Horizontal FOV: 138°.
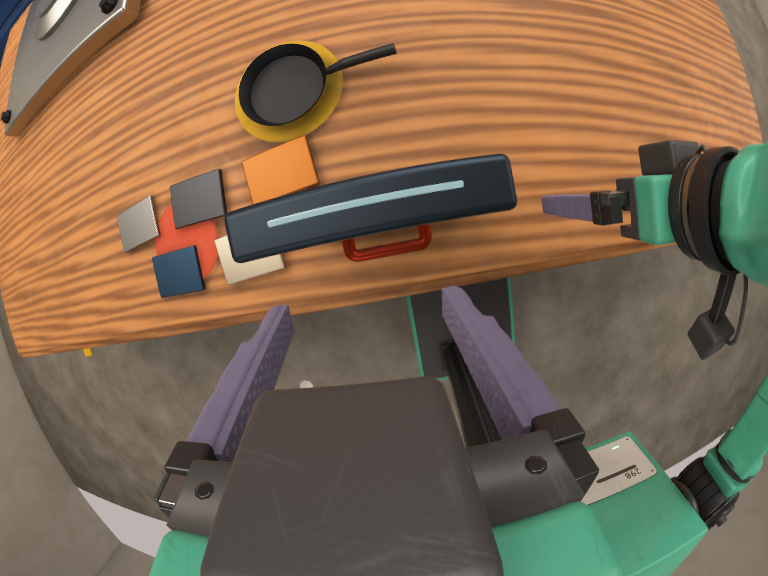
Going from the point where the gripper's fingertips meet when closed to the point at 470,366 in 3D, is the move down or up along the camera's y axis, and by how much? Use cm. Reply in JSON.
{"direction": "down", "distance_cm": 2.0}

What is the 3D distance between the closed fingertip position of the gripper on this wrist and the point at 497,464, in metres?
0.121

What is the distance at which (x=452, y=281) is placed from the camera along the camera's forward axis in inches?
24.18

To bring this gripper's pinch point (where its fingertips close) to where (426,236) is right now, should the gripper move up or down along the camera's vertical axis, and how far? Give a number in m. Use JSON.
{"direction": "up", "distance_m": 0.090}

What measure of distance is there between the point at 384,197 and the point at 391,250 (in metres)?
0.236

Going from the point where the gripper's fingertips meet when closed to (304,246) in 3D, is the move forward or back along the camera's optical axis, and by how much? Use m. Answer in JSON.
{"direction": "forward", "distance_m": 0.096}

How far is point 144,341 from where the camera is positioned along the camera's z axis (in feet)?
5.130

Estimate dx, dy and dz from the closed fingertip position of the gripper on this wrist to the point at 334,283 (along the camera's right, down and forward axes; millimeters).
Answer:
(-86, -21, 439)

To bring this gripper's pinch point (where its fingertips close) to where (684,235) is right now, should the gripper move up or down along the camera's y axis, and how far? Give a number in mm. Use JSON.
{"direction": "up", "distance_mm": 40}

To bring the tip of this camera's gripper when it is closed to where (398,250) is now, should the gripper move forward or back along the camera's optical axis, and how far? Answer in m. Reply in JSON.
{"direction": "forward", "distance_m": 0.315}

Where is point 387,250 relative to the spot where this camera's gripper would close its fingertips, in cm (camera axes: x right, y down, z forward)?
(1.5, -6.9, 31.6)

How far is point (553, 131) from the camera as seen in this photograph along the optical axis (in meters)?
0.515

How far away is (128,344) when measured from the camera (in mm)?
1582

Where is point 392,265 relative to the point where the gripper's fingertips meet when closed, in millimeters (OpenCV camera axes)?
(25, -54, 426)

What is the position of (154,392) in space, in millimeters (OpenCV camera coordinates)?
(-1518, 691, 1648)

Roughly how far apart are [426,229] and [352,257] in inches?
4.77

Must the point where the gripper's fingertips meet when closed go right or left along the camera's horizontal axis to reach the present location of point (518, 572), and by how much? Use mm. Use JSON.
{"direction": "right", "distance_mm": 30}

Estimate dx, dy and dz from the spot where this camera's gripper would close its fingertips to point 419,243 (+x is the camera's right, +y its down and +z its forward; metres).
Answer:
(0.063, -0.079, 0.311)

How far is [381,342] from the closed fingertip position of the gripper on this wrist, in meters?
1.318
